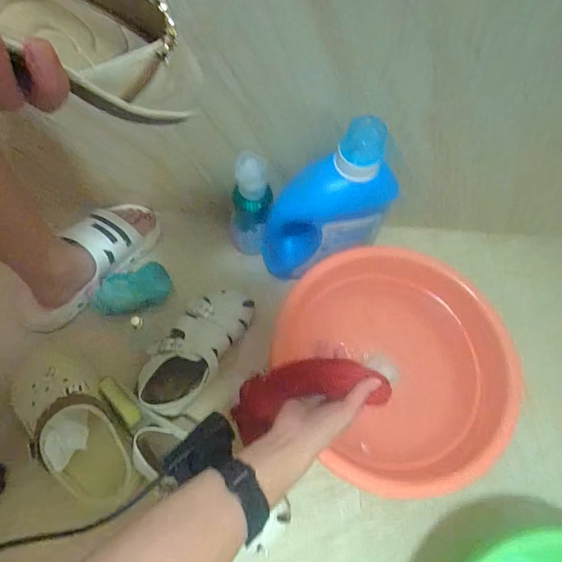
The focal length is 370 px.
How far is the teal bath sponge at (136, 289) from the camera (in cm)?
62.5
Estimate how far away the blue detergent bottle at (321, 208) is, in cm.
57.9
